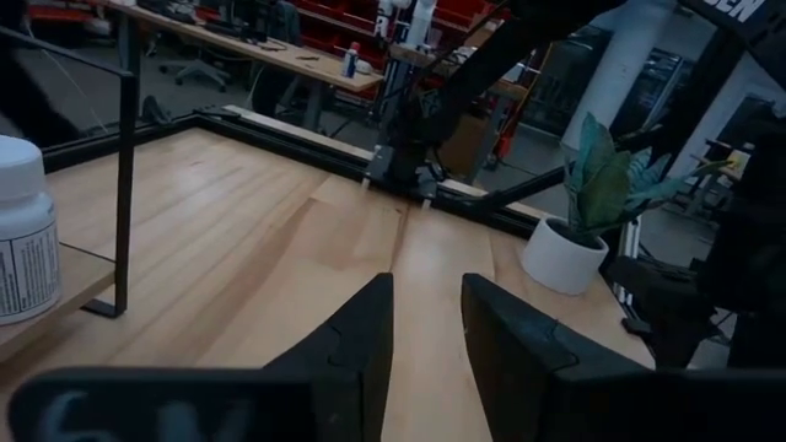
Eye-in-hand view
Input: Sideways bump of the white cap at <22, 182> with the gripper: leading edge is left or right, camera view?
Output: left
Input: If this photo were printed on thin paper and viewed from the front, which side would the white cap at <22, 182> be on, right or left?
Output: left
